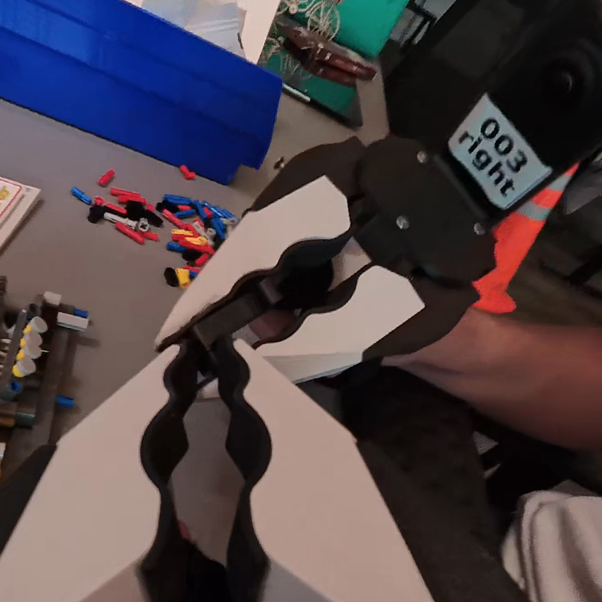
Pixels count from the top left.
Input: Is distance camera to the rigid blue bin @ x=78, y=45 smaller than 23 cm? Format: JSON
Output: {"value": false}
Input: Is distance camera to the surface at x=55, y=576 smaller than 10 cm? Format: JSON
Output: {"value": true}
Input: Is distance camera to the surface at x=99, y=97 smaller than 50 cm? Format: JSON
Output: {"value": true}
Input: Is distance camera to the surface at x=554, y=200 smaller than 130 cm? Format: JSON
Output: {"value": false}
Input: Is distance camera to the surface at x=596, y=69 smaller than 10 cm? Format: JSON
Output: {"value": false}
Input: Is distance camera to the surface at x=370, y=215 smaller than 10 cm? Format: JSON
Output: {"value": false}
